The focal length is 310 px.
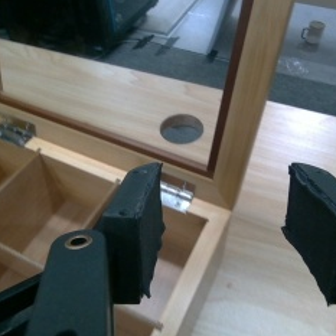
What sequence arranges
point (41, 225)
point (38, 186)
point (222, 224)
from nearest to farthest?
point (222, 224) < point (38, 186) < point (41, 225)

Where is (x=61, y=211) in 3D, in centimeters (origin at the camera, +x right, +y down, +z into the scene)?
(-9.5, 3.9, 29.1)

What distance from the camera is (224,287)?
9.49 inches

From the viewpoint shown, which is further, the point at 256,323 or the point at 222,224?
the point at 256,323

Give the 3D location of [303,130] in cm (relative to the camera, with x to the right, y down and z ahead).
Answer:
(15.6, -4.3, 34.6)

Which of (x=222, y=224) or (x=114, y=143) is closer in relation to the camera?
(x=222, y=224)

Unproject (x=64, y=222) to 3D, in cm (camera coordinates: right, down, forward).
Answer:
(-9.0, 4.8, 28.5)

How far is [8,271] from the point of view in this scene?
25.5 cm

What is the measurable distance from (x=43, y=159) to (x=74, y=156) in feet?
0.088

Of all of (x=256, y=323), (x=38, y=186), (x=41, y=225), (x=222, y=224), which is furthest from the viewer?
(x=41, y=225)

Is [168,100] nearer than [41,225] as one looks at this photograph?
Yes

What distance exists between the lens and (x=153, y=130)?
0.217 m

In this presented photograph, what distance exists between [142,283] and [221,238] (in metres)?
0.129

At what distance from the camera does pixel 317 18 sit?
188.3 cm

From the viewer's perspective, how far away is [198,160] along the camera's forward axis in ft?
0.675

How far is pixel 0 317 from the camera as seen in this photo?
64 millimetres

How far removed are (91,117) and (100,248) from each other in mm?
182

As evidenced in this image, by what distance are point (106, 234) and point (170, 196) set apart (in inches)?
5.40

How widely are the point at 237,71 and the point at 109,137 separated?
0.104 m

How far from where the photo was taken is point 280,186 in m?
0.298

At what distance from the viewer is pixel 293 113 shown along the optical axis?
0.366m

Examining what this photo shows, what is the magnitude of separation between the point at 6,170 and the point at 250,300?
0.789 ft

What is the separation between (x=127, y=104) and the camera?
225 millimetres
